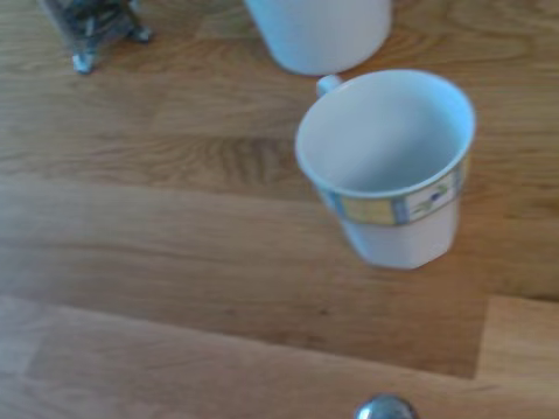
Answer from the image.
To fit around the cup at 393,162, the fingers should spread 80 millimetres.
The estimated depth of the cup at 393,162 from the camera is 399 millimetres.
